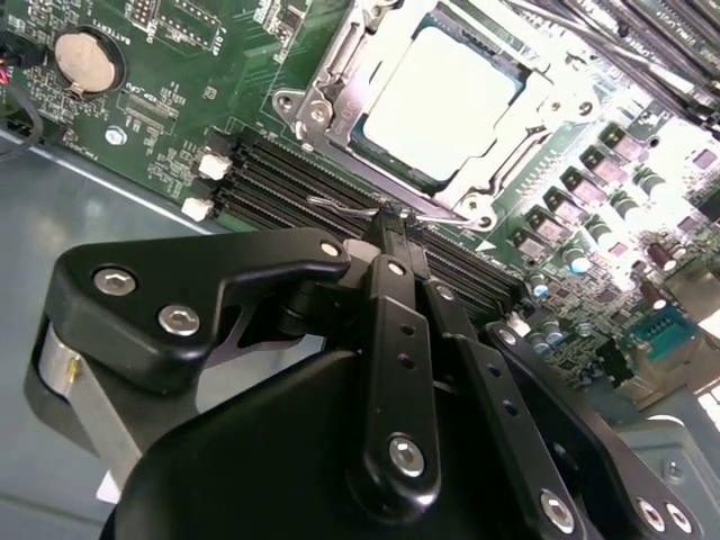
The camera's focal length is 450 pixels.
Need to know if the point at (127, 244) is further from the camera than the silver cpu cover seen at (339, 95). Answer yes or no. No
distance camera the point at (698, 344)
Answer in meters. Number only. 0.201
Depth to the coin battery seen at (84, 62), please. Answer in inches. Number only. 6.0
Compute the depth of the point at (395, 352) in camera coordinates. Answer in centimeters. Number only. 8.3
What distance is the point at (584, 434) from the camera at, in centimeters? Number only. 9.2
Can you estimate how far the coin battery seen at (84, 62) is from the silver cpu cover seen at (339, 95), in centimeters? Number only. 8.9
